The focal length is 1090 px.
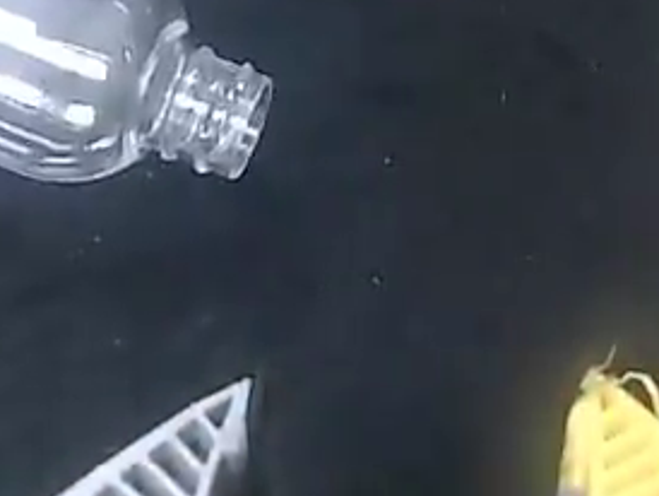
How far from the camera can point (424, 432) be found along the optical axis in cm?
18.8

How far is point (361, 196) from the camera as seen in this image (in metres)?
0.208

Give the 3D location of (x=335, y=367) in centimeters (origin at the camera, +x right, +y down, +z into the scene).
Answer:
(0.1, 2.1, 19.2)

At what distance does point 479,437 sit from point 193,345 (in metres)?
0.052

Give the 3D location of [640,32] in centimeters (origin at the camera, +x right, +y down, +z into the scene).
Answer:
(6.6, -4.6, 23.1)

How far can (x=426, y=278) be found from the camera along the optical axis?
7.92 inches

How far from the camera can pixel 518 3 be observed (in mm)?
232

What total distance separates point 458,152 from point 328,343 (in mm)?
48

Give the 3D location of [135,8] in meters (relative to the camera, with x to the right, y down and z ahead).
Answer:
(-0.033, -0.041, 0.191)

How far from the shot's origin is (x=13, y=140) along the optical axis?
19.2 centimetres

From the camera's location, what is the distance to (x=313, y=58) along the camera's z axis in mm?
221

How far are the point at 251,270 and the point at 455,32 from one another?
6.9 centimetres

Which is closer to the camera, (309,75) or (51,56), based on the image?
(51,56)

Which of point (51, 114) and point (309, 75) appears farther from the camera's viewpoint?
point (309, 75)

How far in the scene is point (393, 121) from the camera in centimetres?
21.6

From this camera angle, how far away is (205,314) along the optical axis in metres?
0.194

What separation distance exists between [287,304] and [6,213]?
0.174 ft

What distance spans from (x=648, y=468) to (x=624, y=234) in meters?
0.100

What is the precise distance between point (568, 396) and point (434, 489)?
0.099ft

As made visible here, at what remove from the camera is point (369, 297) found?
0.652ft
